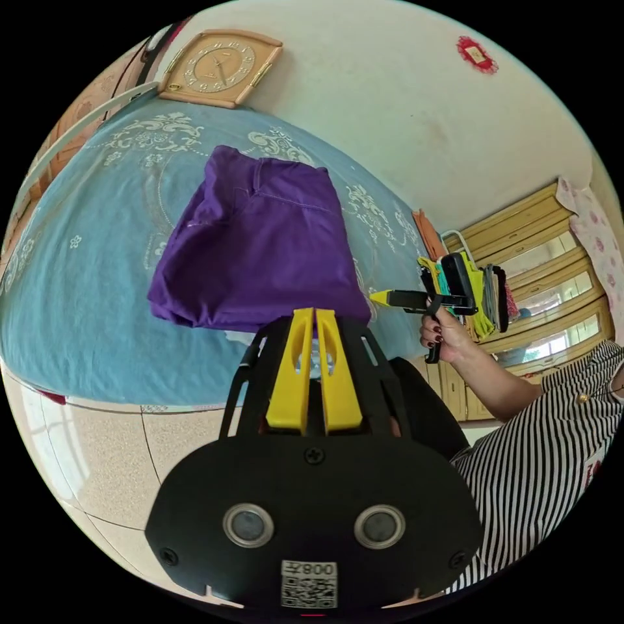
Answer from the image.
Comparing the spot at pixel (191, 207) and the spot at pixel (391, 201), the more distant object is the spot at pixel (391, 201).
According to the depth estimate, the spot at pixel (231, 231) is 29.7 cm from the camera.
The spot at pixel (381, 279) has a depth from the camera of 61.1 cm.
